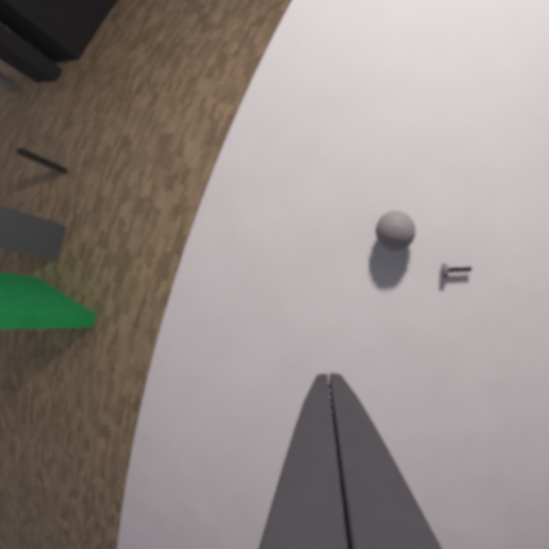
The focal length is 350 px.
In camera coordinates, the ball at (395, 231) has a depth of 30 centimetres.
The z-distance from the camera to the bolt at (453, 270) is 31 centimetres.
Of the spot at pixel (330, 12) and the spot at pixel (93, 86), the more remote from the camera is the spot at pixel (93, 86).
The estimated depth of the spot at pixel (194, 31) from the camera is 162 centimetres.
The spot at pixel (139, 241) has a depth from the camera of 155 centimetres.
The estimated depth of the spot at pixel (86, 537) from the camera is 155 centimetres.
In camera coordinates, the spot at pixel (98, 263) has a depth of 161 centimetres.
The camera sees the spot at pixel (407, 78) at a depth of 35 centimetres.
